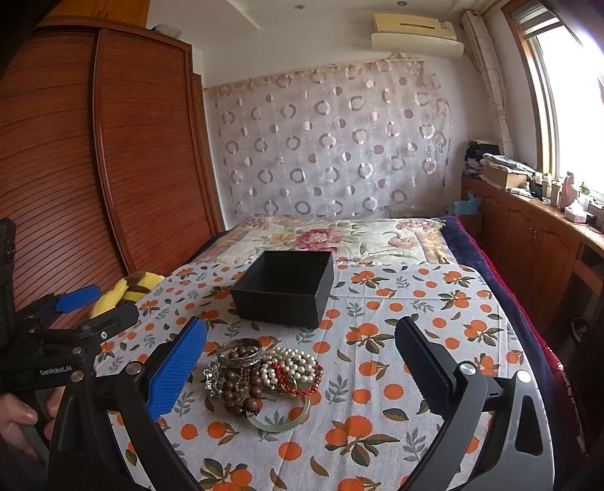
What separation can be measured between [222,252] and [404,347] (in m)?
1.138

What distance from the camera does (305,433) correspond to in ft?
0.570

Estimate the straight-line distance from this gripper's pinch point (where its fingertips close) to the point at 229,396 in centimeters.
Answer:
15.3

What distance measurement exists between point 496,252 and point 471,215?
1.213ft

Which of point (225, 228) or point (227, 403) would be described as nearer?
point (227, 403)

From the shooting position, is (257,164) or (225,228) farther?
(225,228)

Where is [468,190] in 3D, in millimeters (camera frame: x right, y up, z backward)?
(1512, 581, -1646)

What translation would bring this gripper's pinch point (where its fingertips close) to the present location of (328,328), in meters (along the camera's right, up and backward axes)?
(0.037, -0.064, -0.176)

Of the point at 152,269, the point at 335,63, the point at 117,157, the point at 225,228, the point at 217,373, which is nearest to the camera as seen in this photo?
the point at 217,373

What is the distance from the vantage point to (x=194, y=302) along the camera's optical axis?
15.73 inches

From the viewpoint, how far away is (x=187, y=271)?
0.523 m

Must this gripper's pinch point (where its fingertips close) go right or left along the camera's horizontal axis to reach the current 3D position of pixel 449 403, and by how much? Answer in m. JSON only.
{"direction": "right", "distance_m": 0.048}

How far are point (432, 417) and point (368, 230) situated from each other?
1.204 m

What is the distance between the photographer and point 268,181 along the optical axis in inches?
87.62

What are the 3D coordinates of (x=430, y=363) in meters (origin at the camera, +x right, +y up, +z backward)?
(0.048, -0.041, -0.070)

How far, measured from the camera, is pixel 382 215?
2127mm

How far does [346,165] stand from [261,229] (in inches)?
42.72

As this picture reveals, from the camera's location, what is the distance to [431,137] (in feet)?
5.435

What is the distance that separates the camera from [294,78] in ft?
5.618

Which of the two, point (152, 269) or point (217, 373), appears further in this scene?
point (152, 269)

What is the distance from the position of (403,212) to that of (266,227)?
4.396 ft

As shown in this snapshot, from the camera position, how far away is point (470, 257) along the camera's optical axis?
0.877 m

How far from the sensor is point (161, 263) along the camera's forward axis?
101.5 centimetres

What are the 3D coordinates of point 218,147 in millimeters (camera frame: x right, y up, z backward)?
(-866, 1130, -2148)

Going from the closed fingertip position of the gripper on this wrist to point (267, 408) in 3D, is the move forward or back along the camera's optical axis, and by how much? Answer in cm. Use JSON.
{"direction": "forward", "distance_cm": 7.4}

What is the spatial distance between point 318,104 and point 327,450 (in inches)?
88.55

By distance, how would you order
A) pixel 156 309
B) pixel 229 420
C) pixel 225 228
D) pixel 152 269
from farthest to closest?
1. pixel 225 228
2. pixel 152 269
3. pixel 156 309
4. pixel 229 420
